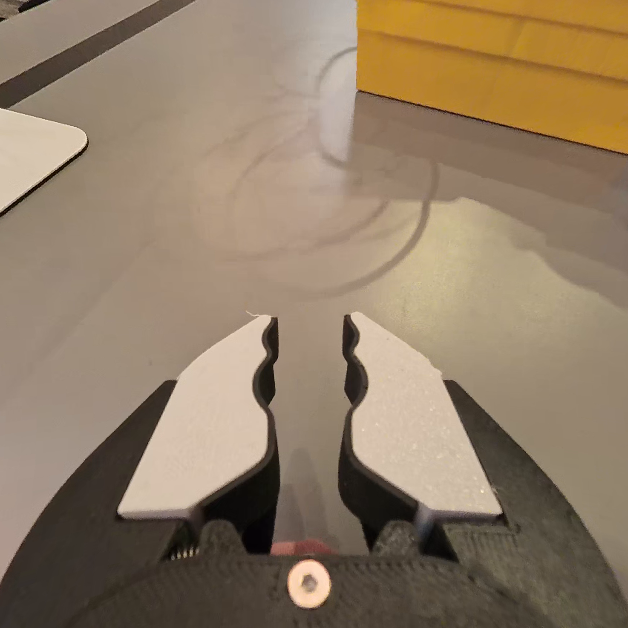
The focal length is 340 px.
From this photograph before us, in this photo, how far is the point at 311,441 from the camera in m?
0.167

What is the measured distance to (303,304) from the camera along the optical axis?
0.718 ft

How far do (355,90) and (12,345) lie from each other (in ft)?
1.260

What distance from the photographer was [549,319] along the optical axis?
0.703ft

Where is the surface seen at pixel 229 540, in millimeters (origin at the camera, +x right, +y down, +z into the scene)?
(-14, 38, 53)

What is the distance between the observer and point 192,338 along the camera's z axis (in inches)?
7.95

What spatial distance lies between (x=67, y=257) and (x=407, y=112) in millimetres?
331

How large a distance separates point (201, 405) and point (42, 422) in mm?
146

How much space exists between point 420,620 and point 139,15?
2.257 feet

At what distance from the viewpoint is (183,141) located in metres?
0.327

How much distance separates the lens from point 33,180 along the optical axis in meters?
0.284

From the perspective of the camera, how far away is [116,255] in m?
0.241

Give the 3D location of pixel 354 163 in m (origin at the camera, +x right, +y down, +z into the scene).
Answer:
(0.033, -0.126, 0.310)

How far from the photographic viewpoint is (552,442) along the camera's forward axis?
169mm

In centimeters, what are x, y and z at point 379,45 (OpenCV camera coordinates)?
(5.9, -24.0, 34.0)

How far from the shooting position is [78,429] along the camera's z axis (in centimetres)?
16.8

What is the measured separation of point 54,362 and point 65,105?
307 millimetres

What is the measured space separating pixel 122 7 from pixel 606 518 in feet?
2.502
